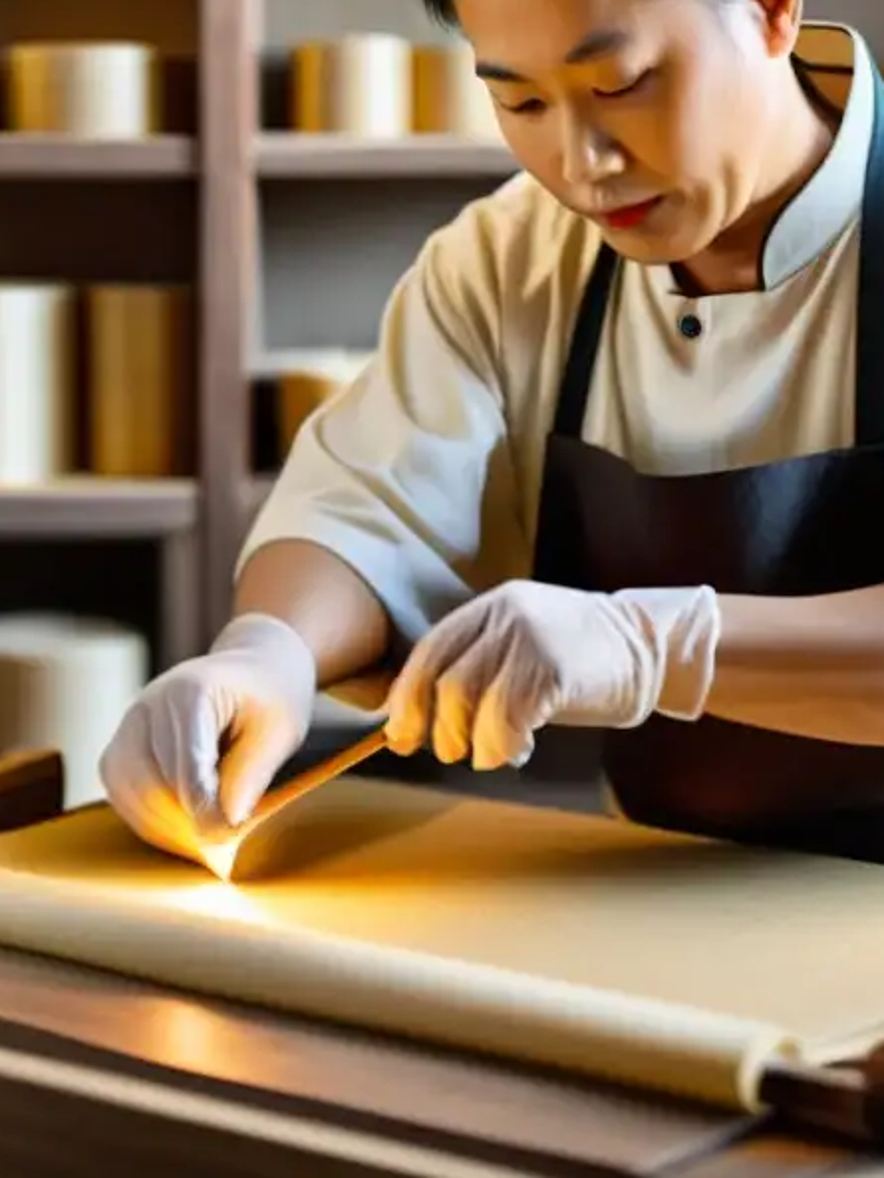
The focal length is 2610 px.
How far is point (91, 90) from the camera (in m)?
3.658
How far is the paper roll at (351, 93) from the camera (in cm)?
365.2
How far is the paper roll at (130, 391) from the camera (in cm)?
372.1
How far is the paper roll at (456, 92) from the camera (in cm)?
367.0
